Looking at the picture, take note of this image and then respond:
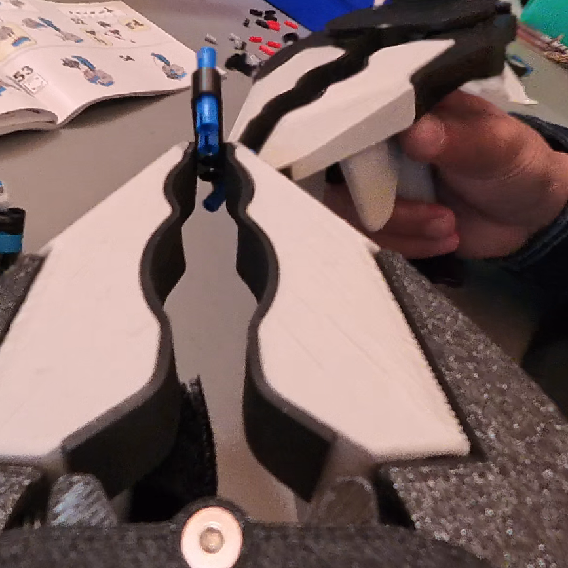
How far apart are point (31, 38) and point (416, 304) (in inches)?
12.73

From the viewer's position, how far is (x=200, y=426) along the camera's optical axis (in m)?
0.207

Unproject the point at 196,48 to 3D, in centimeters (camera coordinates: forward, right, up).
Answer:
(42.9, -7.7, 20.8)

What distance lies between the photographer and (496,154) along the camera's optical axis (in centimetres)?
24.1

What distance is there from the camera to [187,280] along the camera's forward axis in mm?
256

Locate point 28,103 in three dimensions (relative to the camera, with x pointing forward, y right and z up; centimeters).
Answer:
(25.6, -13.7, 9.7)

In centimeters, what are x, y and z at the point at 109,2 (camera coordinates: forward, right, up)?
(41.4, -15.3, 24.9)

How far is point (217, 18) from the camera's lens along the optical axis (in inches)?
19.70

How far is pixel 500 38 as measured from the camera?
186 mm

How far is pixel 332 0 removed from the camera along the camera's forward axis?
561mm

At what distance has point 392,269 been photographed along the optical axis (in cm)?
9.5

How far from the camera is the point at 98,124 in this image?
0.991ft

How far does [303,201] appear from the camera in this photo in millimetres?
108
